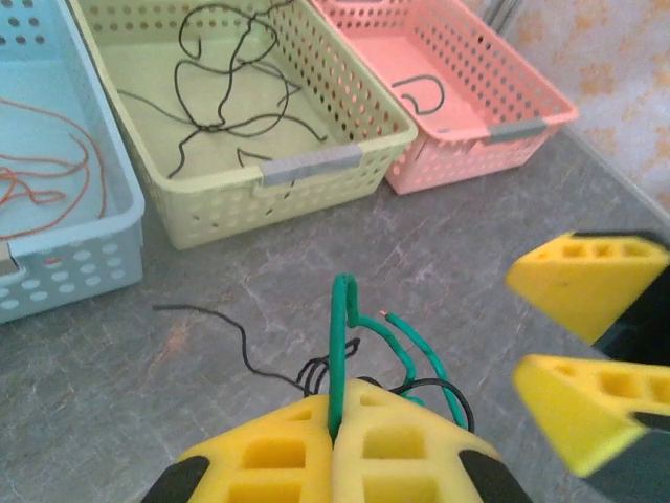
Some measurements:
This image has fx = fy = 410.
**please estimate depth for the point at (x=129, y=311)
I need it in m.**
0.276 m

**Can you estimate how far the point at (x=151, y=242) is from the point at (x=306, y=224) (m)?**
0.124 m

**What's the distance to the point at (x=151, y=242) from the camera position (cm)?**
30.9 cm

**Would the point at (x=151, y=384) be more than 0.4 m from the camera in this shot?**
No

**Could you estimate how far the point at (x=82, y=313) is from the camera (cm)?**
26.7 cm

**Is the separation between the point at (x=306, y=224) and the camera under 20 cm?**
No

